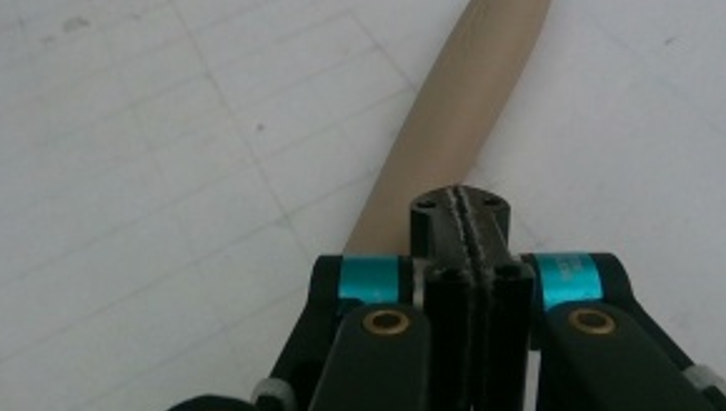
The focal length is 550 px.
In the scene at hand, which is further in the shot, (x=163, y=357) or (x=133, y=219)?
(x=133, y=219)

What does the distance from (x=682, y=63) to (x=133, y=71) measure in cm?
15.9

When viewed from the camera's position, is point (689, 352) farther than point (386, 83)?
No

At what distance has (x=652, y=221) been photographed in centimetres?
12.2

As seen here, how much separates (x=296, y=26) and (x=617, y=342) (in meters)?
0.140

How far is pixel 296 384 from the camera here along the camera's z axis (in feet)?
0.231

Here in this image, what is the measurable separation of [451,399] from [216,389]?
0.196 ft

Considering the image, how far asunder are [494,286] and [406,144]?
54mm

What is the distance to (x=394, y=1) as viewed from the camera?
0.173 meters

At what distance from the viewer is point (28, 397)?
0.120m

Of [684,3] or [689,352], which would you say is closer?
[689,352]

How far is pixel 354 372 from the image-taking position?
2.37 inches

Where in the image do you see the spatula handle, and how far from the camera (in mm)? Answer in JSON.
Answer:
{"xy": [456, 104], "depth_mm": 121}

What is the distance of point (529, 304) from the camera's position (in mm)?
72

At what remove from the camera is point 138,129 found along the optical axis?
0.157m

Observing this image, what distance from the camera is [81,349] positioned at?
124mm

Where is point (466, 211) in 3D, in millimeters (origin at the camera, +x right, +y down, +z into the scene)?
(17, 1, 88)

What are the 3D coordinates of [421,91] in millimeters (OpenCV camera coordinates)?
(15, -29, 140)
